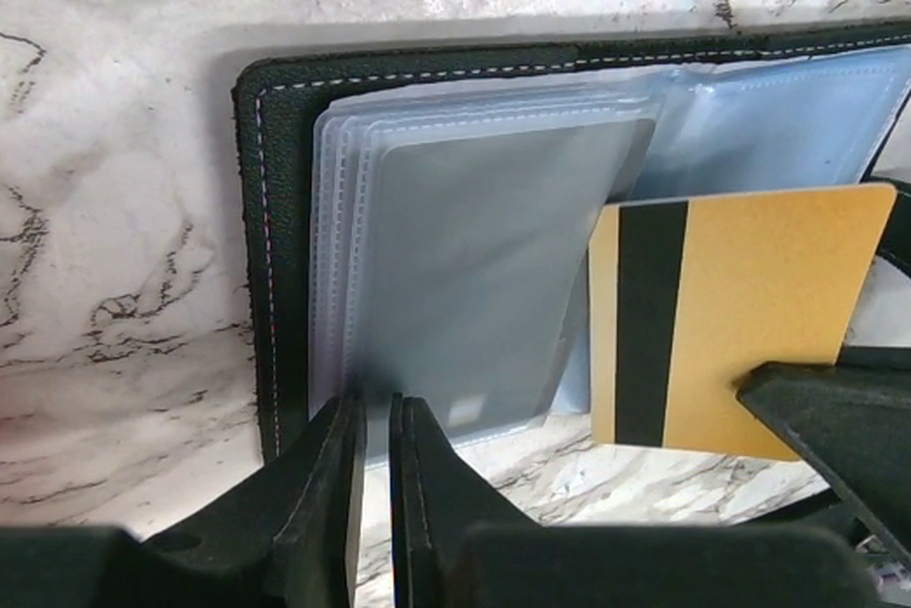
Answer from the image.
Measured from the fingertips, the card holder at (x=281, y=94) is 7 centimeters away.
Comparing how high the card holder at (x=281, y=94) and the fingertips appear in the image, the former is higher.
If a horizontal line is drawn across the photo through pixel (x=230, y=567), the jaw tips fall above it.
